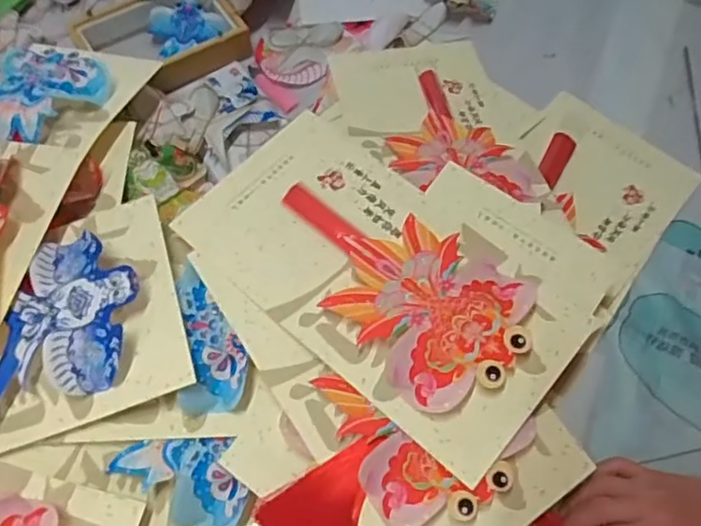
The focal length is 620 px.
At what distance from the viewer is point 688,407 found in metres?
0.530

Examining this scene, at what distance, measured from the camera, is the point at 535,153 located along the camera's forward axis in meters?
0.635

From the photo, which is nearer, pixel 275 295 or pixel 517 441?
pixel 517 441

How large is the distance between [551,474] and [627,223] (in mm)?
273

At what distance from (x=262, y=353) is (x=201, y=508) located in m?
0.129

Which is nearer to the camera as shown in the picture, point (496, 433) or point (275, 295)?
point (496, 433)

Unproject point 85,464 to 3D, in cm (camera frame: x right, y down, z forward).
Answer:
(-20.6, 15.7, 47.9)

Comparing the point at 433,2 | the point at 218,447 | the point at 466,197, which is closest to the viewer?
the point at 218,447

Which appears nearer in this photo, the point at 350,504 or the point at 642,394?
the point at 350,504

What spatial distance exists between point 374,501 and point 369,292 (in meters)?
0.155

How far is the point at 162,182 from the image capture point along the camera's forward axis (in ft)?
1.928

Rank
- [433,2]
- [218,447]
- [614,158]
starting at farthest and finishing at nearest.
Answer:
[433,2], [614,158], [218,447]

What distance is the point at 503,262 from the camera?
0.515 meters

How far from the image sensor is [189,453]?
0.479 metres

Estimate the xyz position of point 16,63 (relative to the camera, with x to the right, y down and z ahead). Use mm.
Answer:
(-342, -204, 629)

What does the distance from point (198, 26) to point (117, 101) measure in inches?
6.54

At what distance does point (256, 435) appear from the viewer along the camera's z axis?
490 millimetres

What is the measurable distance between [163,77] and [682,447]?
2.020 ft

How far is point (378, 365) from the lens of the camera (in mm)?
470

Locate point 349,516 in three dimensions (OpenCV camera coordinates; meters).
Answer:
(-0.001, 0.187, 0.455)

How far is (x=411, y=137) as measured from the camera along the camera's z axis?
1.987 ft

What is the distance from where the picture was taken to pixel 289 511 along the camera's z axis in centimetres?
45.9

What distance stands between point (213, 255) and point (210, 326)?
0.062 metres
